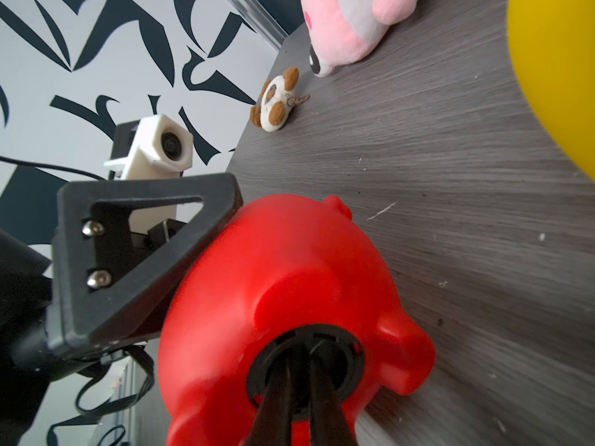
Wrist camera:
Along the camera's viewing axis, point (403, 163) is 17 centimeters out.
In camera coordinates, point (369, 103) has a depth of 23 centimeters.
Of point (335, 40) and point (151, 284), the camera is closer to point (151, 284).
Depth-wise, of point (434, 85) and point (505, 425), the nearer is point (505, 425).
